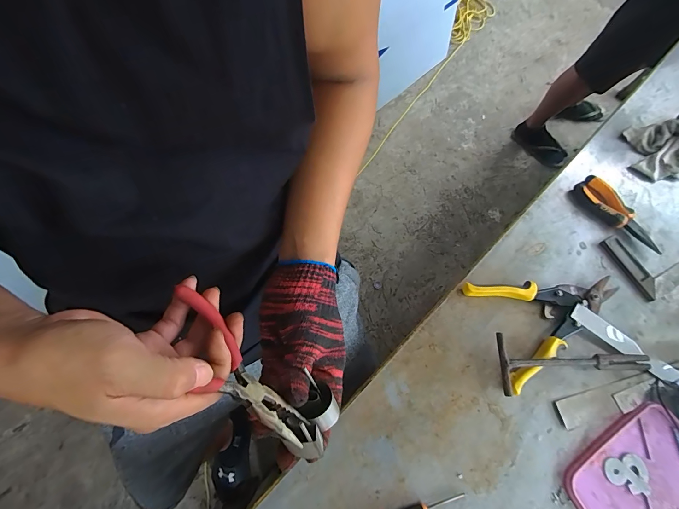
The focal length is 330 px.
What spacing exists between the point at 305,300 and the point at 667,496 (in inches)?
20.91

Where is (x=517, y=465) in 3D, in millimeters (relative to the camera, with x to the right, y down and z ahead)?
(228, 272, 427)

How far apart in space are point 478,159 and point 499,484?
1403 millimetres

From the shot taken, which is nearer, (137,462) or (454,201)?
(137,462)

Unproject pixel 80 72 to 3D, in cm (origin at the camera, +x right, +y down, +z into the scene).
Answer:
(-13.2, -9.3, 16.9)

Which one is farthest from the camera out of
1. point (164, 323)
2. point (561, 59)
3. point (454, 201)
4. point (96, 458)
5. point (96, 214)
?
point (561, 59)

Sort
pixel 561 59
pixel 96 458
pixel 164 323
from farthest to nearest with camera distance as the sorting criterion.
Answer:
pixel 561 59, pixel 96 458, pixel 164 323

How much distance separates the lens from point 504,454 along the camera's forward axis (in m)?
0.43

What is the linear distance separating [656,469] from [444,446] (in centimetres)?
27.6

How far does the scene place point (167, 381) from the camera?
19.4 centimetres

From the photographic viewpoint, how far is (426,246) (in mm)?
1356

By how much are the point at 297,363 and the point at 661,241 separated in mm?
641

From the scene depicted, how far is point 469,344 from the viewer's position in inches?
18.80

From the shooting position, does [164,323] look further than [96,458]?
No

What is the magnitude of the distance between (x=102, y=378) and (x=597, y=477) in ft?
1.86

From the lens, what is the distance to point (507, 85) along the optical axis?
5.628 feet

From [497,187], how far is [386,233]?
0.56 metres

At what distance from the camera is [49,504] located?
1008 millimetres

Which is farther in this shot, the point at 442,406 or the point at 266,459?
the point at 266,459

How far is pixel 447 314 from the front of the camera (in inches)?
19.59

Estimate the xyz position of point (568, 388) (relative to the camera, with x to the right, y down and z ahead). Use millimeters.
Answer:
(323, 189, 467)

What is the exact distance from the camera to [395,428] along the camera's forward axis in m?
0.44

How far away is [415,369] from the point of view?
1.523ft
